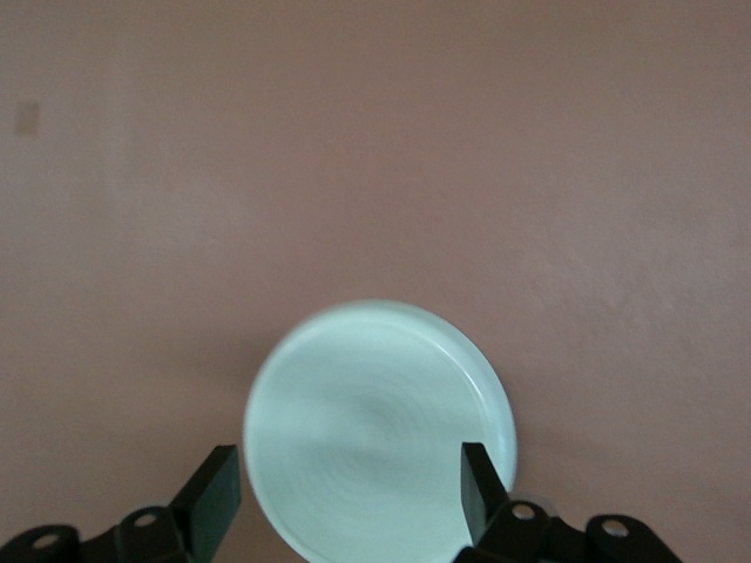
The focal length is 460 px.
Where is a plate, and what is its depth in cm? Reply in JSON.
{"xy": [366, 401], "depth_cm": 28.2}
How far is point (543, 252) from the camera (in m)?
0.280
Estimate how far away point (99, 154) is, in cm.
36.9
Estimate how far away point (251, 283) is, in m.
0.327
